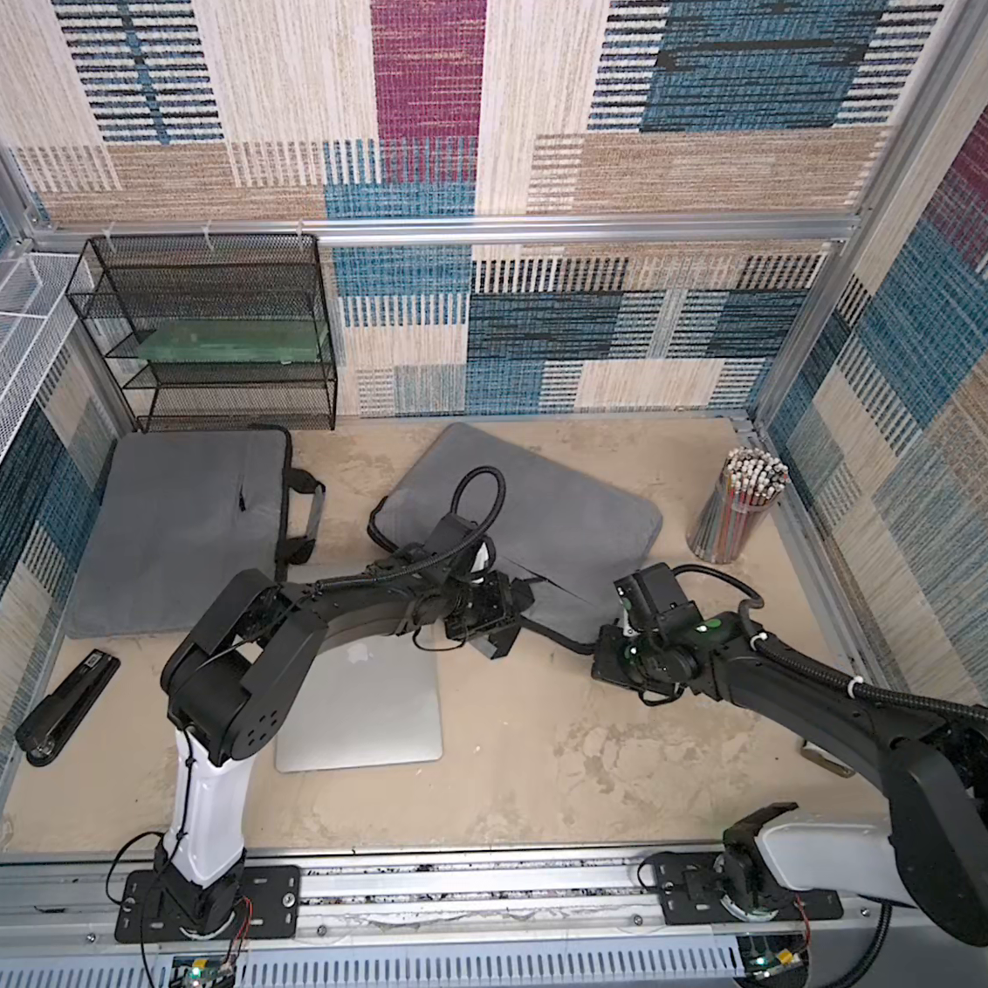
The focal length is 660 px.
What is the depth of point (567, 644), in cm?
92.2
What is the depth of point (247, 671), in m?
0.533
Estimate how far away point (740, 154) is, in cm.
89.9
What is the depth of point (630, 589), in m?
0.737
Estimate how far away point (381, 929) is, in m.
0.736
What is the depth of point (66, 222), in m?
0.947
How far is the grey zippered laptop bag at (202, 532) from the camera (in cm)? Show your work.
Edges: (86, 532), (319, 532)
Actual size ≈ 38.0 cm
Apparent size = 319 - 86 = 233 px
Distance = focal length · actual size / apparent size = 660 · 38.0 / 233 = 107.6 cm
